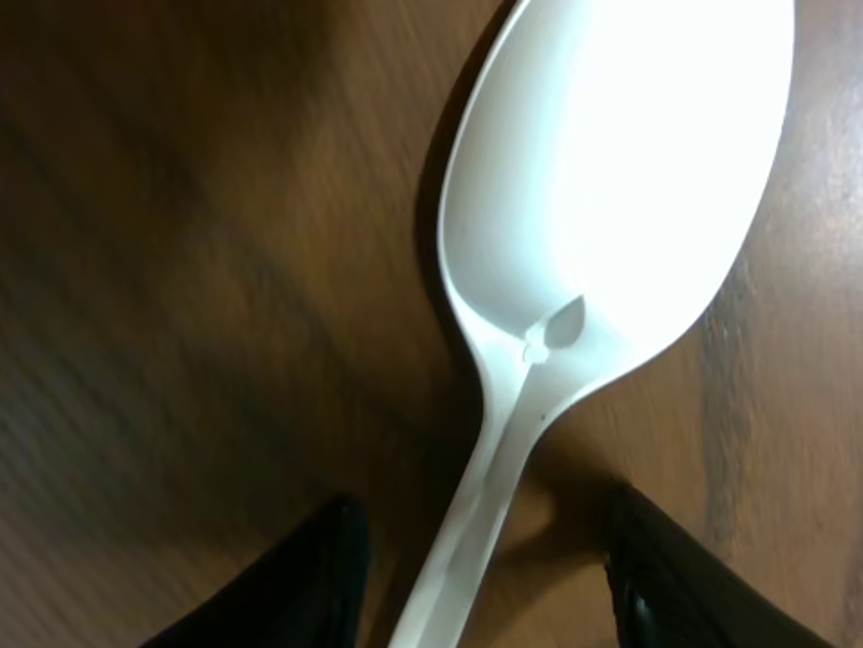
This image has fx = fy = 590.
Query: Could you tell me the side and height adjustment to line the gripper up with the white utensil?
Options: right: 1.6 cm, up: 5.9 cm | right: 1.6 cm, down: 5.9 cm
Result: right: 1.6 cm, up: 5.9 cm
